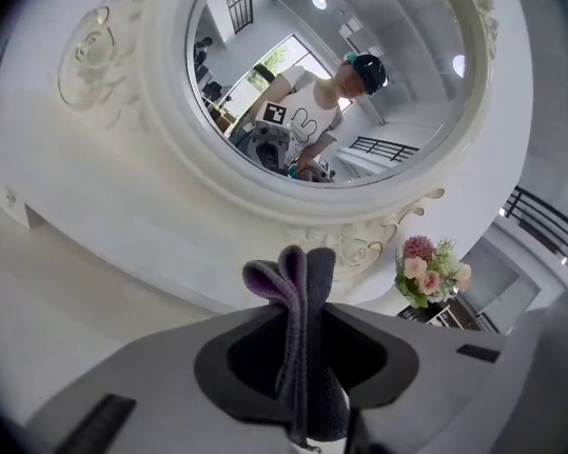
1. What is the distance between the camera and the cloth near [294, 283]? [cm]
~10.4cm
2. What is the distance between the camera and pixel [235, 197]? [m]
~0.192m
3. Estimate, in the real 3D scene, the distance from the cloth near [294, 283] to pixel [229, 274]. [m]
~0.110m
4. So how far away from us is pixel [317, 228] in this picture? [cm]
~24.9cm
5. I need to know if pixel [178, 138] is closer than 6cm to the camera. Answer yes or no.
no
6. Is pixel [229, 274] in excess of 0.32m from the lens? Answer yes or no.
no
